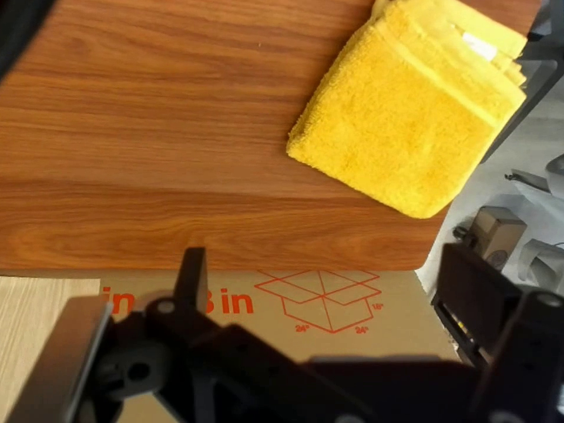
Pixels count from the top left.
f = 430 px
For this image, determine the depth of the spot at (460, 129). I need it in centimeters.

42.2 centimeters.

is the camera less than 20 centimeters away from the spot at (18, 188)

No.

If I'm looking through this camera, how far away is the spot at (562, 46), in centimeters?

113.6 centimeters.

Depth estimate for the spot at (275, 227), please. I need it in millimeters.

477 millimeters.

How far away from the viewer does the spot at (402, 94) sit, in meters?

0.400 meters.

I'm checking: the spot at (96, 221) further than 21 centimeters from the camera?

Yes.

